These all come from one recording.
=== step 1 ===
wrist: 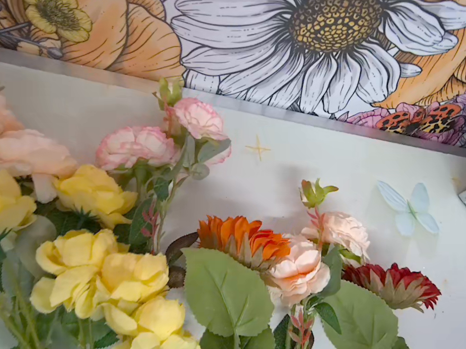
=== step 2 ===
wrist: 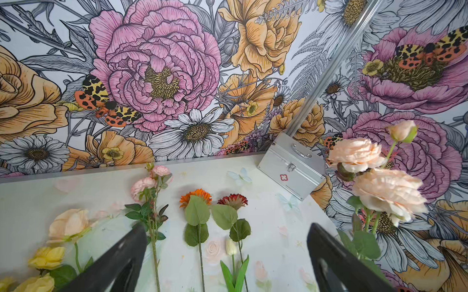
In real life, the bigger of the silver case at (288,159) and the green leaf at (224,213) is the silver case.
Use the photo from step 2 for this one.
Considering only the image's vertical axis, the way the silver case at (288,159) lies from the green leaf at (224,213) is up.
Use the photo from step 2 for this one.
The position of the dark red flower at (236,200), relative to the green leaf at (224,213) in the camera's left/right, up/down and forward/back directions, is 3.9 cm to the right, 3.8 cm up and 1.2 cm forward.
